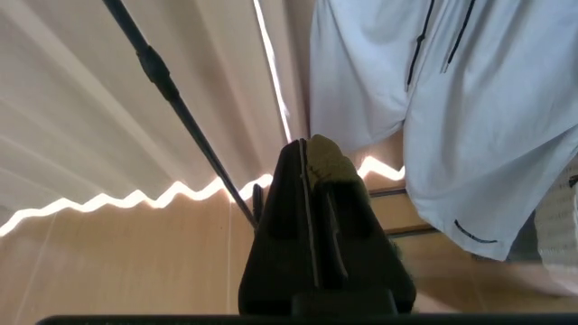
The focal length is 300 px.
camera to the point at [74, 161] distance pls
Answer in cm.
101.8
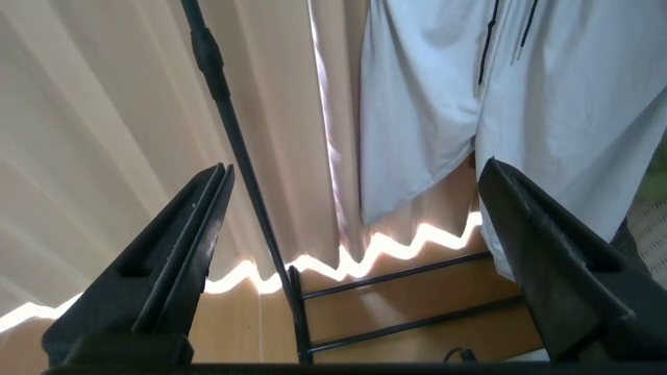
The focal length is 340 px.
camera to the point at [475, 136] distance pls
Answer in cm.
63.8
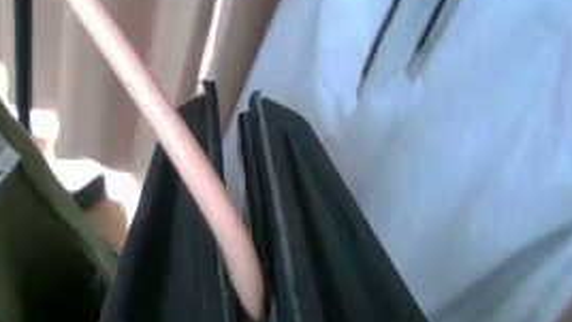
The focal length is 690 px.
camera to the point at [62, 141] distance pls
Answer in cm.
122.1
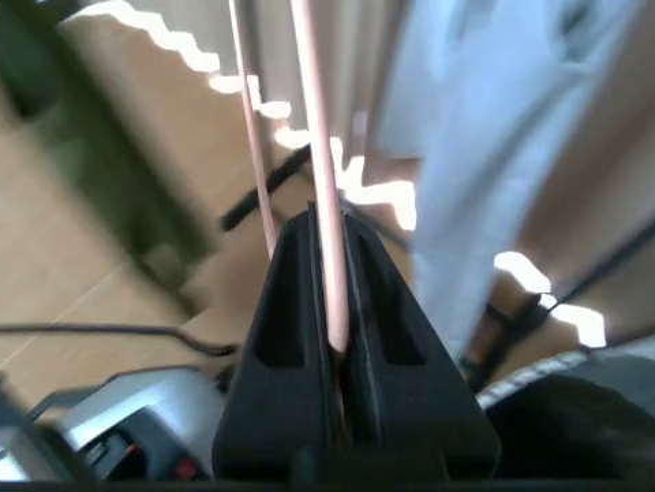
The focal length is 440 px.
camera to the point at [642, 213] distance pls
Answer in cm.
80.2
